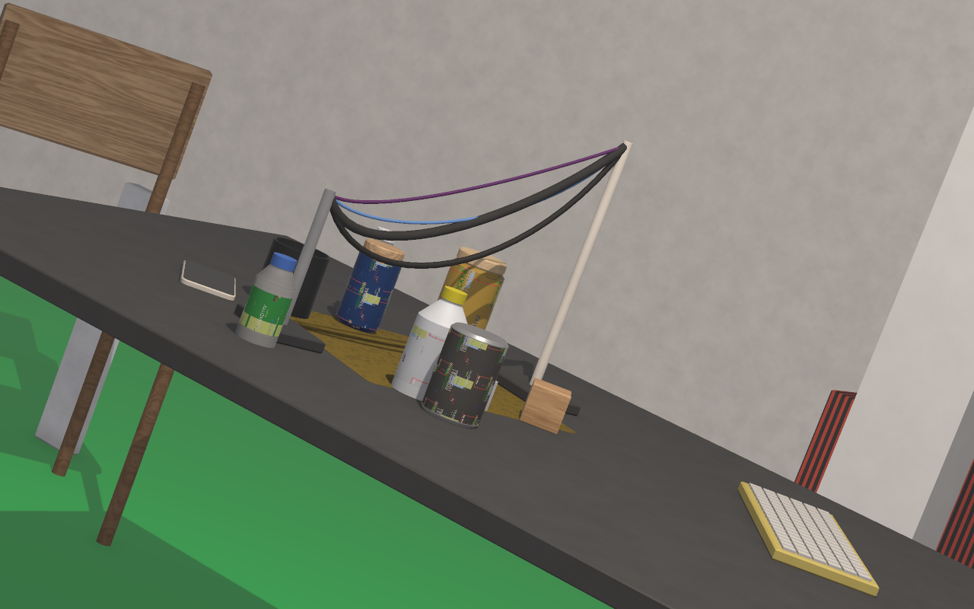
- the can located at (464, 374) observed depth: 2.83 m
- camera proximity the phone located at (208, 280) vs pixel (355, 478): the phone located at (208, 280)
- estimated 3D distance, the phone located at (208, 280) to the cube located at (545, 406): 0.48 m
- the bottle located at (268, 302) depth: 2.86 m
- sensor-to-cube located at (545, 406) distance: 3.02 m
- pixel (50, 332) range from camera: 5.91 m
